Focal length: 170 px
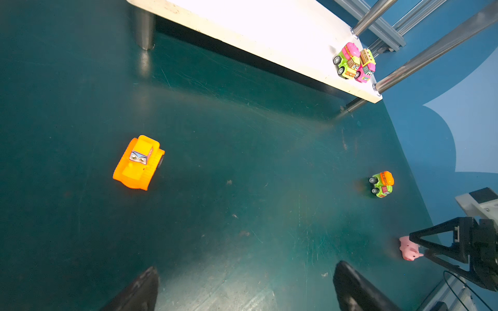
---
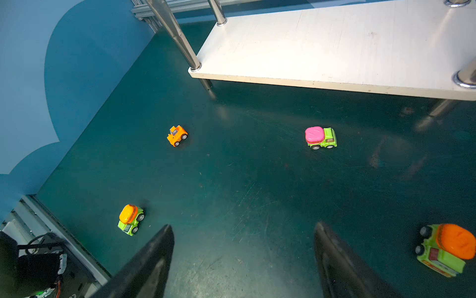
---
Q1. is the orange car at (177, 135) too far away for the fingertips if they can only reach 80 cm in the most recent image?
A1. no

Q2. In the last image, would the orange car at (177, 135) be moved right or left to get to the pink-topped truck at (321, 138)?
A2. right

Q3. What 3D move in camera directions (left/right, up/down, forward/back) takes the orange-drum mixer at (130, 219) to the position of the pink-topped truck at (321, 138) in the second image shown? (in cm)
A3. right by 34.7 cm / up by 14.7 cm / back by 4.5 cm

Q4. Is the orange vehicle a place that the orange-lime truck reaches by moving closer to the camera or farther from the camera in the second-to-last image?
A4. closer

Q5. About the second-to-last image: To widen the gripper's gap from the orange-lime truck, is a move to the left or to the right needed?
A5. left

